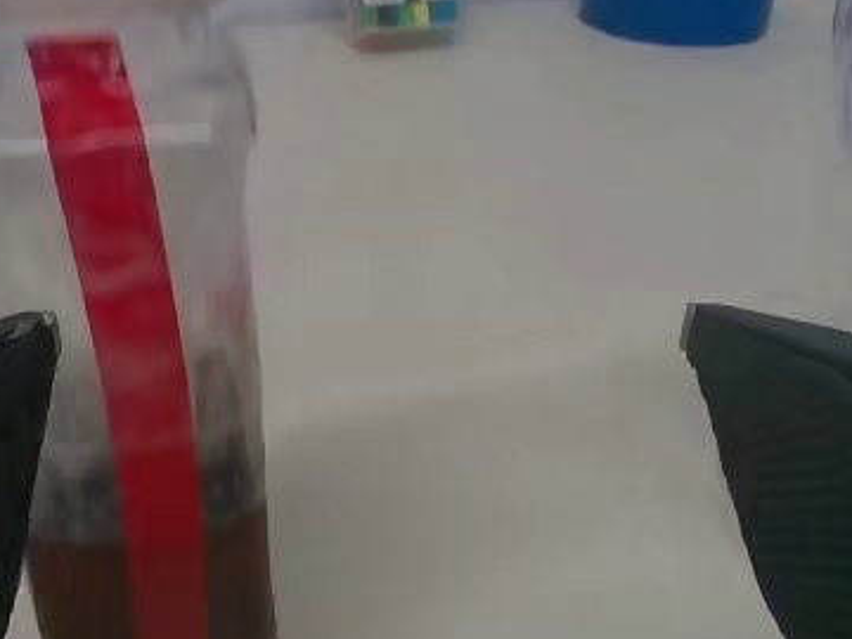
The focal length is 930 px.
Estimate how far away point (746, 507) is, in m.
0.09
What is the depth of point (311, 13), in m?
0.62
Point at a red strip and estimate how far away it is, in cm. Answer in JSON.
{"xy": [95, 133], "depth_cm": 11.5}
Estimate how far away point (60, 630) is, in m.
0.15
